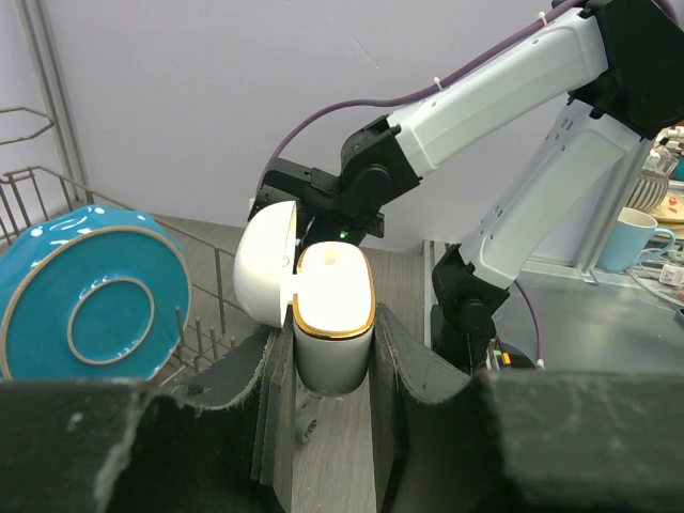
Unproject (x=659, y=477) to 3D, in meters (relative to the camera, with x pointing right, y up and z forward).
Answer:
(0.023, -0.016, 0.030)

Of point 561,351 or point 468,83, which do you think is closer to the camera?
point 468,83

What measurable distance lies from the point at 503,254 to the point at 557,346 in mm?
243

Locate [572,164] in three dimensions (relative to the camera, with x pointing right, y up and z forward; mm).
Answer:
(212, 88, 386)

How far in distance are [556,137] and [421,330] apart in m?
0.310

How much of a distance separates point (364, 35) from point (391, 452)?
0.697m

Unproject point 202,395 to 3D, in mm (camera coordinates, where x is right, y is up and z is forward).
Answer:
(-23, -22, 67)

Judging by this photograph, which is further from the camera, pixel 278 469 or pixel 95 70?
pixel 95 70

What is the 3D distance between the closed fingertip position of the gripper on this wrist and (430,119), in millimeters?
266

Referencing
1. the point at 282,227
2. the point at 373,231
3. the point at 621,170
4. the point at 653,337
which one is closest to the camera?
the point at 282,227

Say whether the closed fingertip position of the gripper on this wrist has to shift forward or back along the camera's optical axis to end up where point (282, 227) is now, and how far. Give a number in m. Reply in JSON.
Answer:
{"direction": "back", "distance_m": 0.037}

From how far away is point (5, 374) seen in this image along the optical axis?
300mm

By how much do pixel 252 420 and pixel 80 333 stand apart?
1.141ft

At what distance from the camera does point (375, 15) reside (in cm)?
63.8

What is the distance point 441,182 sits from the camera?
756mm

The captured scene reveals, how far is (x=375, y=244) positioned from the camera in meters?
0.841

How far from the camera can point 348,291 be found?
4.59 inches

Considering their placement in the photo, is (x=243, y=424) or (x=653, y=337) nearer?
(x=243, y=424)

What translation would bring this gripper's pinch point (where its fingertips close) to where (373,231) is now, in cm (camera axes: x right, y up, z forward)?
(3.4, 4.6, 27.7)

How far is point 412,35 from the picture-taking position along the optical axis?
64.4 cm

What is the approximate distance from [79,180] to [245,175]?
35.6 centimetres

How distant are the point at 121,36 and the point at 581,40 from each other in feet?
2.360

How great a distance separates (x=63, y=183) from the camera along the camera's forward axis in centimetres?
53.6

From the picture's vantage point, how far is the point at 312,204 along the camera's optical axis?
402 mm

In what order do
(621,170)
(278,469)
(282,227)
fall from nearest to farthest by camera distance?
(278,469) < (282,227) < (621,170)

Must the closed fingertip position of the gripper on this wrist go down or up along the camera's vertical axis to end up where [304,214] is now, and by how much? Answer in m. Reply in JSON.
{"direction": "up", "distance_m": 0.062}

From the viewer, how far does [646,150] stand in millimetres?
657
